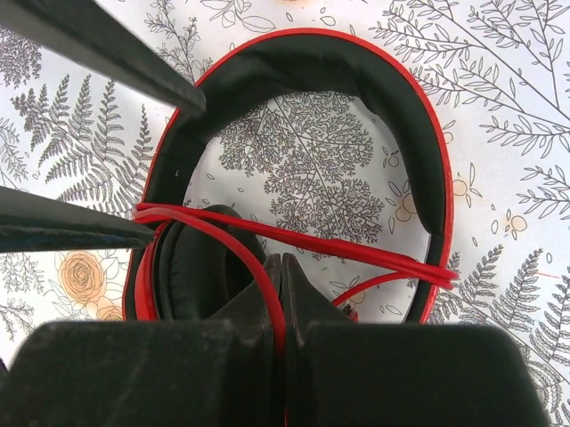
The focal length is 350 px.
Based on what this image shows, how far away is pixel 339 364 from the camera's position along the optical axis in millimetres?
31

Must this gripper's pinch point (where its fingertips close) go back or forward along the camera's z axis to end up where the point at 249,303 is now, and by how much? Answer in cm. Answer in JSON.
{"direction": "back", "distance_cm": 5.9}

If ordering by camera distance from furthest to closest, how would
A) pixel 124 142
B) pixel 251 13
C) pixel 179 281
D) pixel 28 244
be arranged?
pixel 124 142 → pixel 251 13 → pixel 179 281 → pixel 28 244

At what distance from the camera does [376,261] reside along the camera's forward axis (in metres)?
0.153

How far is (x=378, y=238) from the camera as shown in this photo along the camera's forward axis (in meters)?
0.194

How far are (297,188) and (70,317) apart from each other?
0.196m

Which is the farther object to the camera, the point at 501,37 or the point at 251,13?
the point at 251,13

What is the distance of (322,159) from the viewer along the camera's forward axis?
7.76 inches

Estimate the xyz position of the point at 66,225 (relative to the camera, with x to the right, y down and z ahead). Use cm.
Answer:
(-5.5, 0.2, 8.8)

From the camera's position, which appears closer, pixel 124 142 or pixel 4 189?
pixel 4 189

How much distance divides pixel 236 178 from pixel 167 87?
4.57 inches

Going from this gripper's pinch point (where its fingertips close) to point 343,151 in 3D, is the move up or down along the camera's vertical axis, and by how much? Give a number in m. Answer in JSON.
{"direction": "up", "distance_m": 0.055}

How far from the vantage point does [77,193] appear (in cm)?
24.3

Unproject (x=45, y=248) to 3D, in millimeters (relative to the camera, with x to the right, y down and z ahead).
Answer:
(-59, 8, 85)

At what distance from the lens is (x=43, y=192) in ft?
0.822

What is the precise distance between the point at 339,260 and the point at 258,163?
74mm

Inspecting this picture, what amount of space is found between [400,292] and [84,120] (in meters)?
0.231

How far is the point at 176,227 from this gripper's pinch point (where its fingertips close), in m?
0.051

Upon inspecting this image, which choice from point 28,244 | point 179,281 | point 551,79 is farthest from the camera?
point 551,79

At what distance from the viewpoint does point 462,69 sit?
0.175 meters

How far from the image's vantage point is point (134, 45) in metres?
0.086

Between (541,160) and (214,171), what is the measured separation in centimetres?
17.5

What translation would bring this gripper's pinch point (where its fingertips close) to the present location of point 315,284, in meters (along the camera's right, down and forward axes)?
(0.019, 0.020, 0.057)

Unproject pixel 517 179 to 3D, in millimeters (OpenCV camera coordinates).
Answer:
(116, -19, 173)

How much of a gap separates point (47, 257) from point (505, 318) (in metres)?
0.301

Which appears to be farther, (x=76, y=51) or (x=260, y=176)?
(x=260, y=176)

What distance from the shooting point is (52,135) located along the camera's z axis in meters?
0.244
